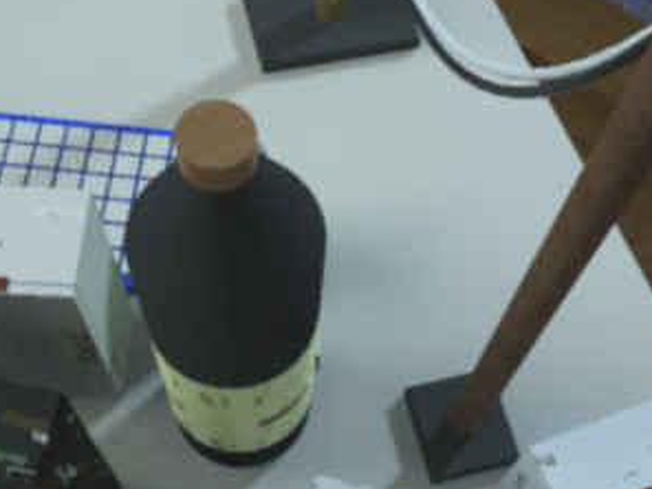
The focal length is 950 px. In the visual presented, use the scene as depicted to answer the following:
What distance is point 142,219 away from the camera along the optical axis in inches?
15.51

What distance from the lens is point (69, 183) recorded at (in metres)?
0.670

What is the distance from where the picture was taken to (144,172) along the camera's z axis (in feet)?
2.222

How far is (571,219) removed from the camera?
0.354m

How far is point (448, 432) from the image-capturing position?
0.601m

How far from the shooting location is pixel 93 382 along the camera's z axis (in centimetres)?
58.6

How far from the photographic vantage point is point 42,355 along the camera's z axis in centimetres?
54.7

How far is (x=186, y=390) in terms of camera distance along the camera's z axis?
485 millimetres

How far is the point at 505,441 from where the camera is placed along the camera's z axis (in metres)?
0.600
